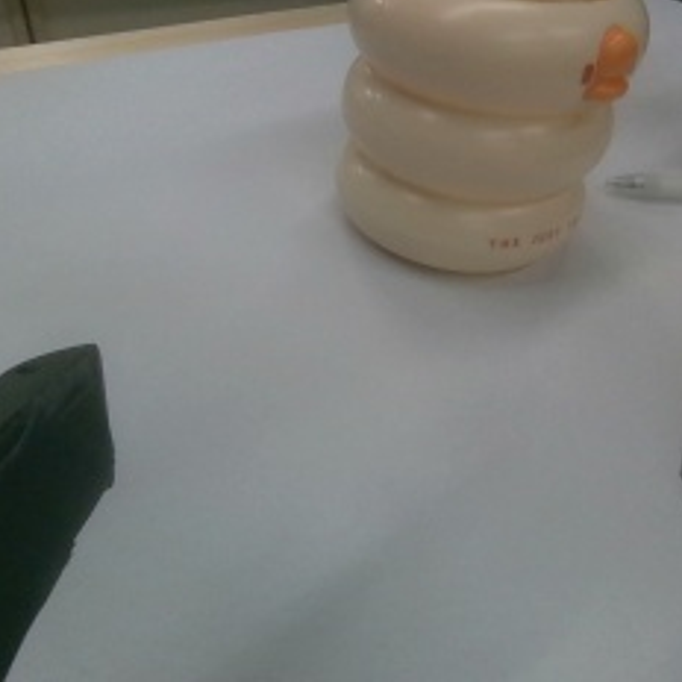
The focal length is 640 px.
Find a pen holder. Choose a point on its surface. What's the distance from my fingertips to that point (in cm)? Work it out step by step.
Where the fingertips would meet: pixel (390, 371), depth ≈ 11.4 cm
Pen holder: pixel (492, 69), depth ≈ 19.3 cm
Forward = object depth − fingertip depth = 19.3 − 11.4 = 7.9 cm
Right of the fingertips ≈ 3.8 cm
Down from the fingertips ≈ -8.7 cm
Straight-line distance = √(forward² + right² + down²) = √(7.9² + 3.8² + (-8.7)²) = 12.4 cm
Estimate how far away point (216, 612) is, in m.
0.151
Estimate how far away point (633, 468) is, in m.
0.189
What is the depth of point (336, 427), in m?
0.193
